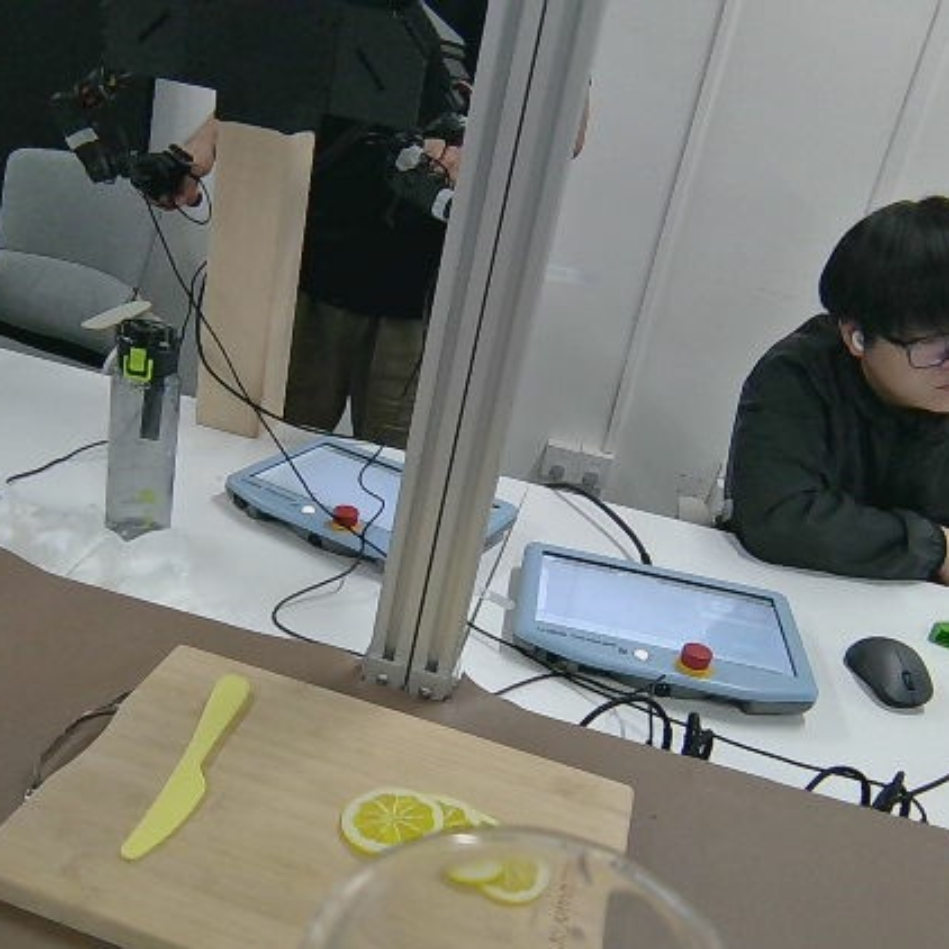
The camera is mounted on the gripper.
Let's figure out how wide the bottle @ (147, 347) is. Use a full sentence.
Edge to edge, the bottle @ (147, 347) spans 6.5 centimetres.
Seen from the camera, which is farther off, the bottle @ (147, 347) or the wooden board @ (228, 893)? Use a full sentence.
Between the bottle @ (147, 347) and the wooden board @ (228, 893), the one lying at greater depth is the bottle.
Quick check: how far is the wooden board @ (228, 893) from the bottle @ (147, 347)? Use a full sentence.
The actual distance between the wooden board @ (228, 893) and the bottle @ (147, 347) is close to 61.1 centimetres.
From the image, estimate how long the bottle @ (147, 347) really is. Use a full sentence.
In real life, the bottle @ (147, 347) is about 22.4 centimetres long.
